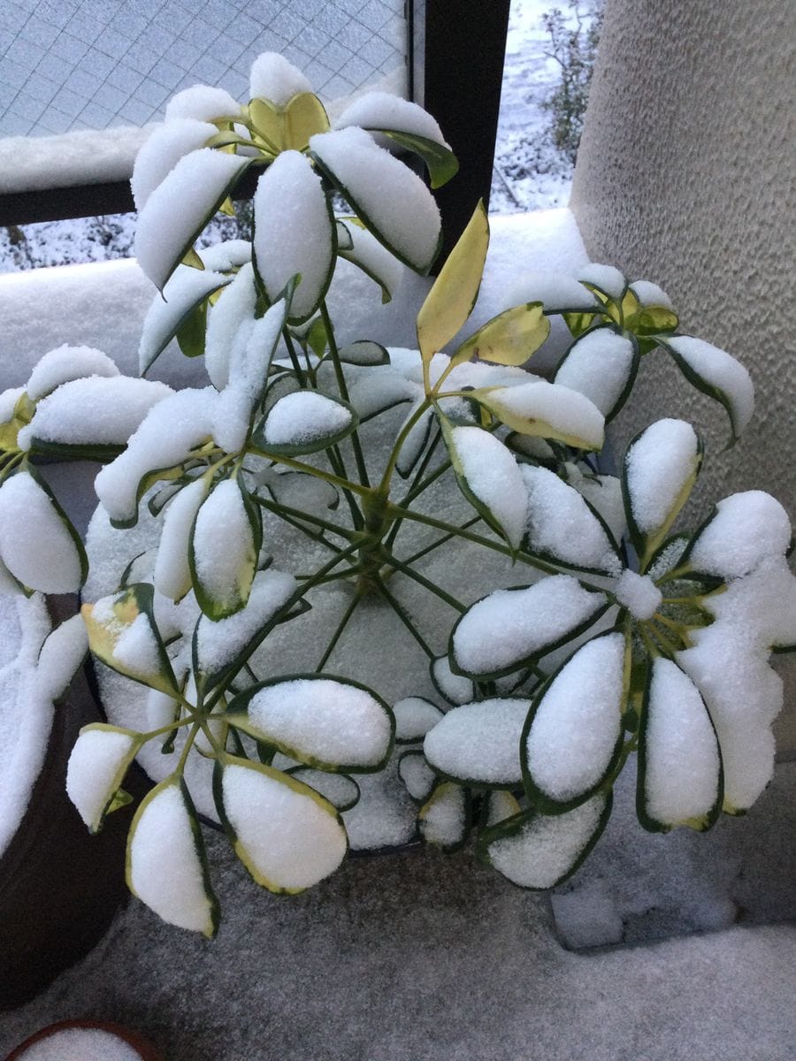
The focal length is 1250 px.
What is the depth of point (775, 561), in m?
0.698
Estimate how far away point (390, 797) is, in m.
0.883
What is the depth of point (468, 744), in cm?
73.7
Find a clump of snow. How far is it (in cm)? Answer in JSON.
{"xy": [294, 232], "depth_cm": 65.6}
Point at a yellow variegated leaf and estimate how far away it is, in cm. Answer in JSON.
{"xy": [453, 286], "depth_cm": 67.9}
